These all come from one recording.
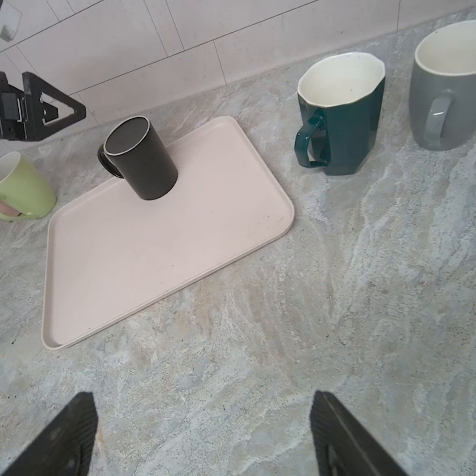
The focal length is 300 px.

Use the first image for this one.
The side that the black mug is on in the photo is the left.
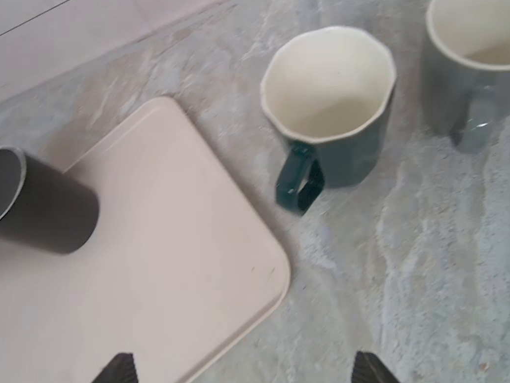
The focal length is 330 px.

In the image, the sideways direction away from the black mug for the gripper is right.
